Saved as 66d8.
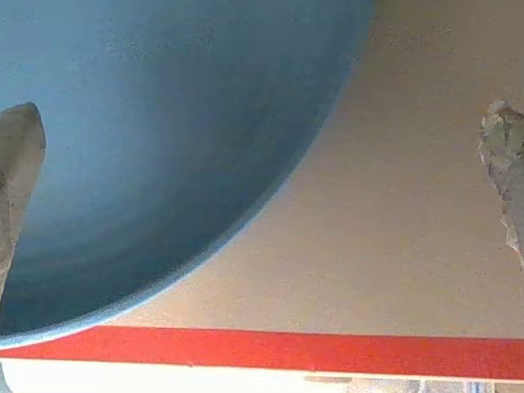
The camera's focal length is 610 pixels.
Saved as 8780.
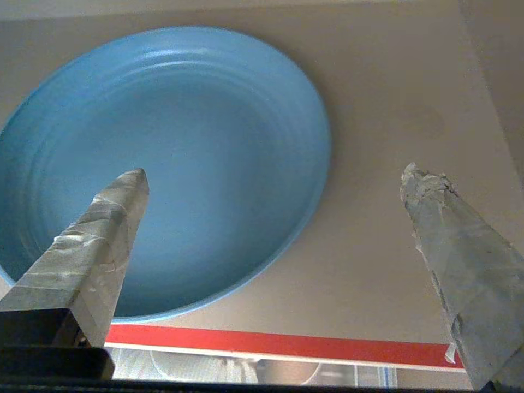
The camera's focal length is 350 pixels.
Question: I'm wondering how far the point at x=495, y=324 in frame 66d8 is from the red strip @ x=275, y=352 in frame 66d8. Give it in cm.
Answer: 5 centimeters

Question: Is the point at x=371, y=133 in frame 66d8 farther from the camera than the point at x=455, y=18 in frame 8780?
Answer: no

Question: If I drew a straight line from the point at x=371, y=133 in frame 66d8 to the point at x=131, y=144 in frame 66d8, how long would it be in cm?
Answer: 7 centimeters

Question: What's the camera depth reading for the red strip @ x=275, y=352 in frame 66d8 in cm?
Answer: 16 centimeters

